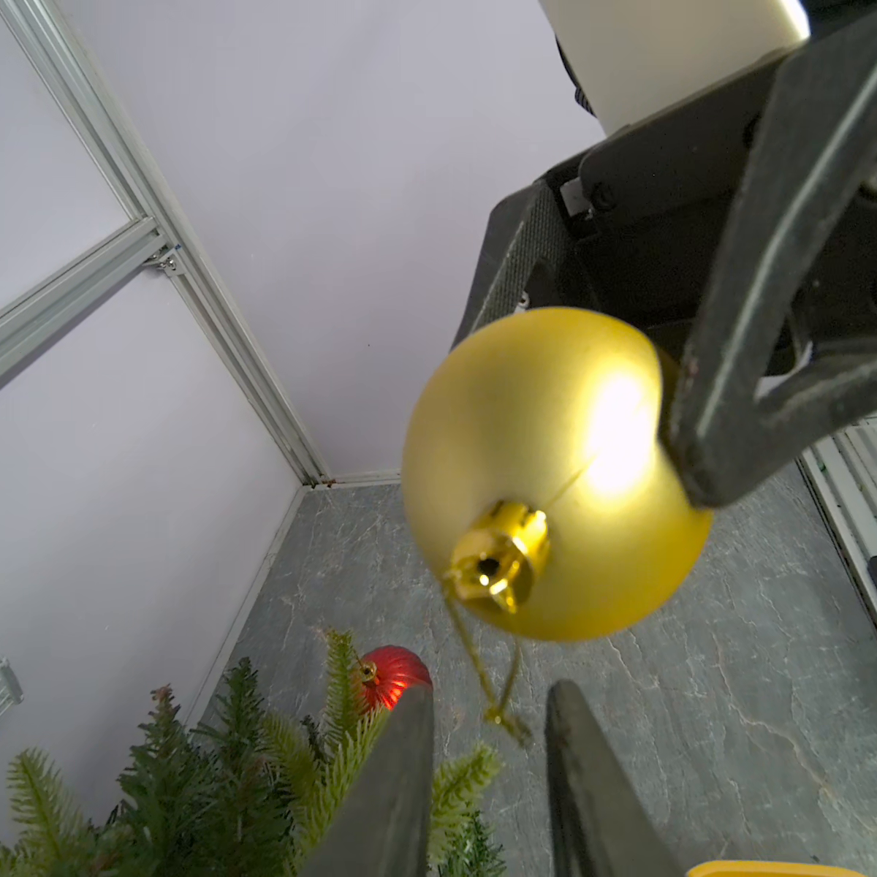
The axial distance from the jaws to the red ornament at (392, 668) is 146 millimeters.
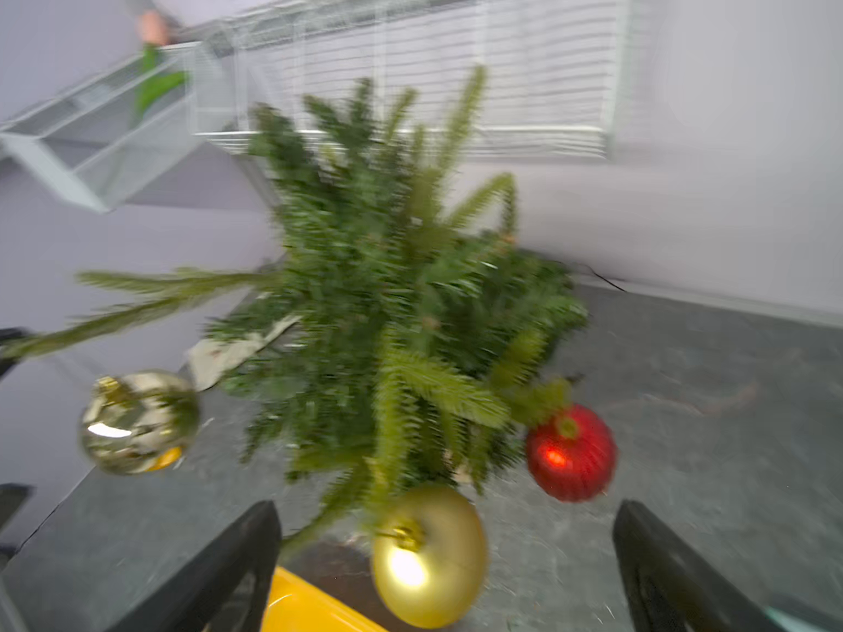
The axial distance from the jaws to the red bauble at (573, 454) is 95 millimeters.
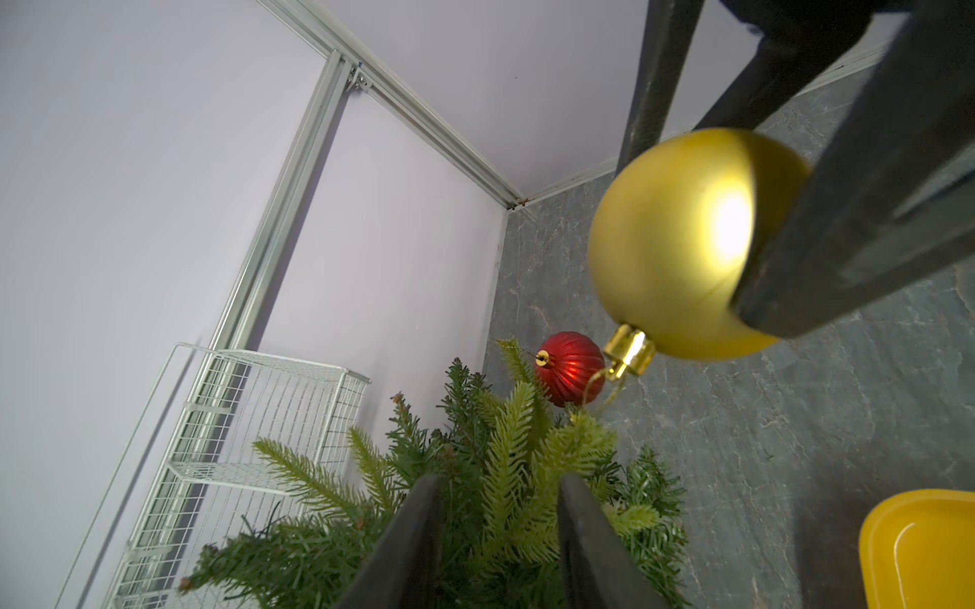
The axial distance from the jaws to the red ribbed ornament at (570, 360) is 150 millimeters.
